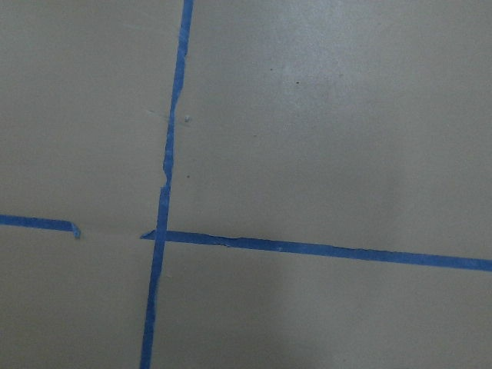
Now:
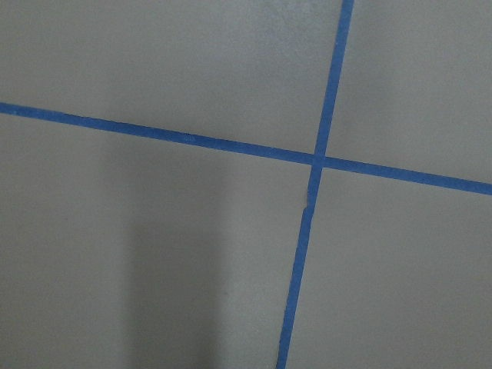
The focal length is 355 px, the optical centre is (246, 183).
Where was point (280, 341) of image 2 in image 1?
out of view
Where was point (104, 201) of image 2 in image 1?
[381, 337]
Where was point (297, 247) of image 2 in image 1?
out of view
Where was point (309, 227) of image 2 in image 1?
out of view
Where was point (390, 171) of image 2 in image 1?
out of view
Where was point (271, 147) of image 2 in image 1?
out of view
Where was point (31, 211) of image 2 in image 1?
[302, 352]
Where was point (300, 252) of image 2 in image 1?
out of view
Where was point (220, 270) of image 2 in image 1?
out of view
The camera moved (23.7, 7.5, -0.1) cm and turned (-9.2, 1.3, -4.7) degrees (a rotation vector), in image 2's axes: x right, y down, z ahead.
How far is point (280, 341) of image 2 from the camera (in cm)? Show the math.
Same point in image 1: out of view, so can't triangulate
Depth by eye ~ 33.6 cm
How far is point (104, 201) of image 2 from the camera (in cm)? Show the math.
Same point in image 1: (381, 337)
Lens distortion: small
With the camera's turn undone = (381, 337) rotated by (9.2, -1.3, 4.7) degrees = (355, 282)
Shift in x = 355 - 104 = 251 px
Pixels from centre = 355 - 246 = 109 px
Depth = (focal length * move right - pixels from centre * move ahead) / shift = (355 * 23.7 - 109 * (-0.1)) / 251 = (8413.5 - (-10.9)) / 251 = 8424.4 / 251 = 33.6 cm
